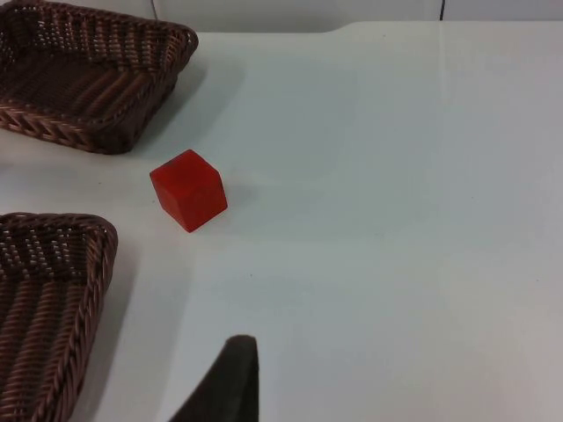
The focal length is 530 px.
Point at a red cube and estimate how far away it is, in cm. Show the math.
Pixel: (189, 189)
Opposite edges: (170, 160), (209, 219)
Apparent size = sqrt((209 - 170)^2 + (219 - 160)^2) = 71 px
Actual size: about 6.6 cm
Distance from the camera = focal length * actual size / apparent size = 530 * 6.6 / 71 = 49.3 cm
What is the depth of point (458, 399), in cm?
38.6
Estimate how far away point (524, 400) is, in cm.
38.2
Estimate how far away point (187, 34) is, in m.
0.613
